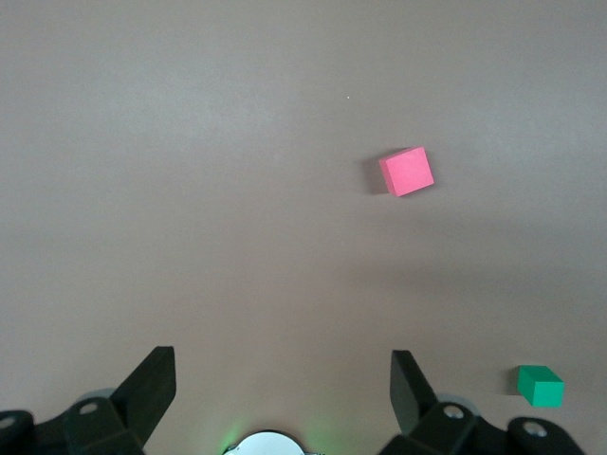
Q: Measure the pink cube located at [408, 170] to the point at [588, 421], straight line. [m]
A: Roughly 0.610 m in a straight line.
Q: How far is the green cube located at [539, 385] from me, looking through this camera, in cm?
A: Maybe 62.9 cm.
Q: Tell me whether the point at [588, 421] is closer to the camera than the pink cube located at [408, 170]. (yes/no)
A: no
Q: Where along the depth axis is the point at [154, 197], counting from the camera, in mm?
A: Around 633 mm.
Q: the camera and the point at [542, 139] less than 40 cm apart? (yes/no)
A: no
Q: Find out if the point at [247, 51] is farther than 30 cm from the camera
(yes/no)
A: yes
